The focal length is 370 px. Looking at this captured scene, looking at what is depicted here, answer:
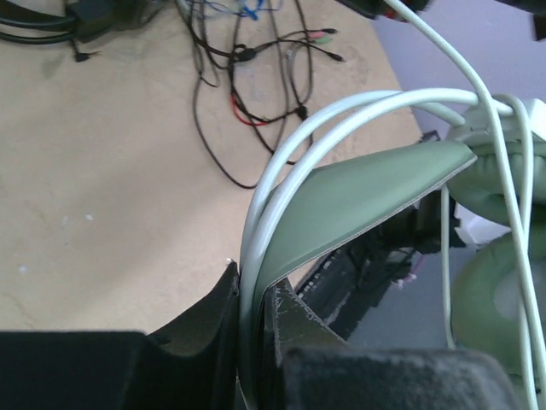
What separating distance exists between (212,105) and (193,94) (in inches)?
1.07

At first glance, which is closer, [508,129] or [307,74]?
[508,129]

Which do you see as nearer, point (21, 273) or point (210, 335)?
point (210, 335)

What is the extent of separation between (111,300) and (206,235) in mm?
124

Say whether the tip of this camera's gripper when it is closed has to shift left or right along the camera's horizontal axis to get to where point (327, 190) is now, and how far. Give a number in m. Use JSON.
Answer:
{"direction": "right", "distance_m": 0.023}

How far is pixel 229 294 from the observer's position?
0.348 ft

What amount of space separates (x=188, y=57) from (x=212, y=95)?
0.05 metres

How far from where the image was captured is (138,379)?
0.110ft

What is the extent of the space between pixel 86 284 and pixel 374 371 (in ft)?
1.25

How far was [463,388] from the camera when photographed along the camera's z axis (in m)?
0.03

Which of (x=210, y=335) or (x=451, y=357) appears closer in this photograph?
(x=451, y=357)

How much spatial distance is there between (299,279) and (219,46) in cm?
33.4

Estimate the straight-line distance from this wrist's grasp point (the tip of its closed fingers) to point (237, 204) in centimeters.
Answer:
32.8

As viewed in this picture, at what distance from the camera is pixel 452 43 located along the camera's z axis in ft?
2.20

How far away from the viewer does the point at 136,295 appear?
38.4cm

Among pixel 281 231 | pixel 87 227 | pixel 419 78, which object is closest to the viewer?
pixel 281 231

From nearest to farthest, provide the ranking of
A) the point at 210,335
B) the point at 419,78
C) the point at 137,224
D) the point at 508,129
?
the point at 210,335, the point at 508,129, the point at 137,224, the point at 419,78

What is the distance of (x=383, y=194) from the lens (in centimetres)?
12.3

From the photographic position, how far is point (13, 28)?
34.3 centimetres

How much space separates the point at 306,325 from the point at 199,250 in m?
0.36

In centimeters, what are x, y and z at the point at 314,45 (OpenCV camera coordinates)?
(6.8, -26.0, 59.8)

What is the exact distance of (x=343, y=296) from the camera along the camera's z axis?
555mm

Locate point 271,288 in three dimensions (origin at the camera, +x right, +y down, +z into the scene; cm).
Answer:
(0.0, 2.5, 11.1)

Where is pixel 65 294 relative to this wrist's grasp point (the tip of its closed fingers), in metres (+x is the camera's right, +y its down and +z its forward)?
(-0.190, 0.057, 0.196)

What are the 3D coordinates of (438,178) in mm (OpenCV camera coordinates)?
(58, -9, 128)

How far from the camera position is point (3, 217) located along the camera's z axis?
1.063 feet

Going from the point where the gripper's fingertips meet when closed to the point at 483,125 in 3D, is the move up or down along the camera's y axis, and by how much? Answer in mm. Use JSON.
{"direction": "up", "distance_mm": 59}
